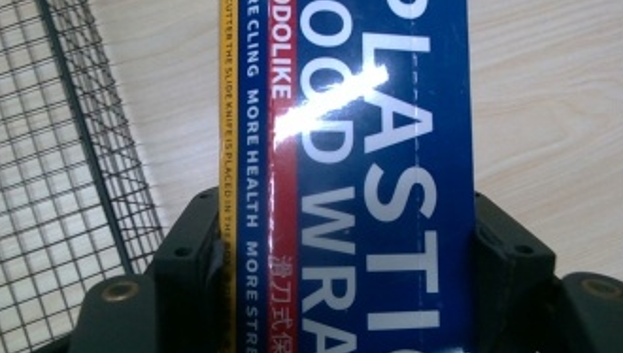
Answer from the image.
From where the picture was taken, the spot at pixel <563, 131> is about 26.6 cm away.
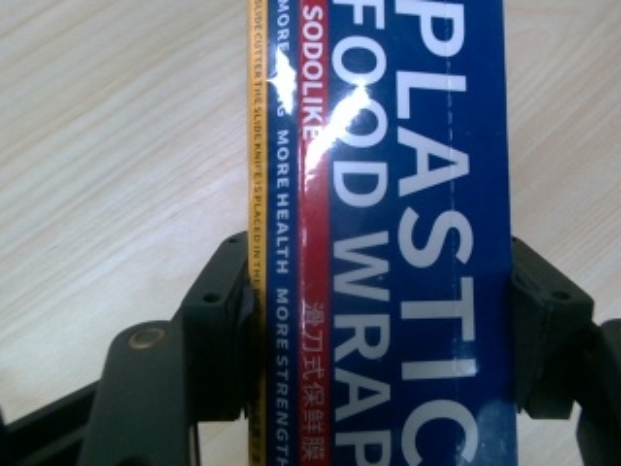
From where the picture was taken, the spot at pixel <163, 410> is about 5.4 cm away.
